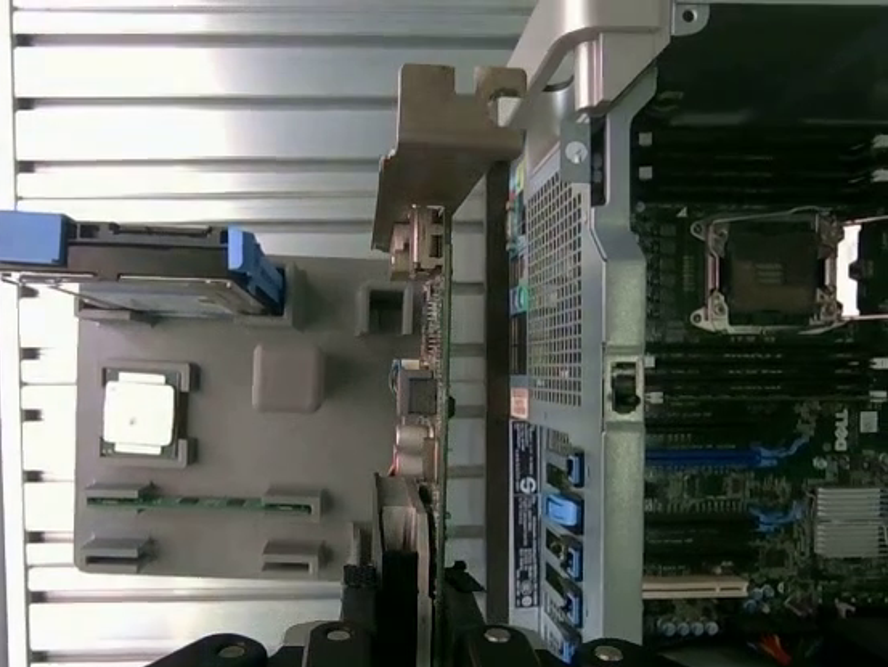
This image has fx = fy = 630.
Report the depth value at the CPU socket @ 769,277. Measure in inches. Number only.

15.5

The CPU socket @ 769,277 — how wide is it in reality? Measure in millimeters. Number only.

82

